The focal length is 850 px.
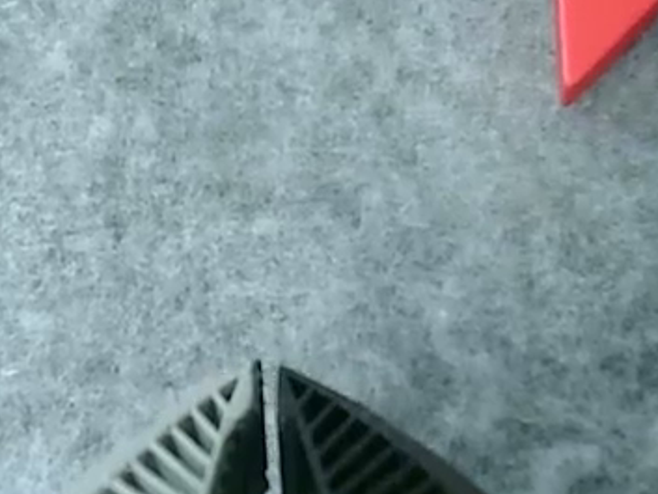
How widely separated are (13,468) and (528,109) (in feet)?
0.362

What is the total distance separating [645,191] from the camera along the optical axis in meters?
0.143

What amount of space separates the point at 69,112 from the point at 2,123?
0.013m

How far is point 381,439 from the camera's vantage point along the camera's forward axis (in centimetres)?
10.7

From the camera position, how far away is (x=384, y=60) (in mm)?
152

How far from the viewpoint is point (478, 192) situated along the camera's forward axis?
146mm

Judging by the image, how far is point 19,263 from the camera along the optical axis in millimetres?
155

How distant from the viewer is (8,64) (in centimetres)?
16.4

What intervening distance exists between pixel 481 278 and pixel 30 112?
89 millimetres

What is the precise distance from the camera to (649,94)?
0.146 m

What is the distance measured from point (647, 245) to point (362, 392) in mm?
54

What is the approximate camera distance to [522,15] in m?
0.150

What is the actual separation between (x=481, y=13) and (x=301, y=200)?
0.046 meters

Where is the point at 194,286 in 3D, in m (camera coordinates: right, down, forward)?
(-0.024, 0.007, 0.150)

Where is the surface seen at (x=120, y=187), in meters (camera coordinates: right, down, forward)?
(-0.038, -0.011, 0.156)

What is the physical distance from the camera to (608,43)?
140 millimetres

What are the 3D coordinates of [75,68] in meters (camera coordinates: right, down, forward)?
(-0.048, -0.034, 0.161)

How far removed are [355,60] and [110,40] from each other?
47 millimetres
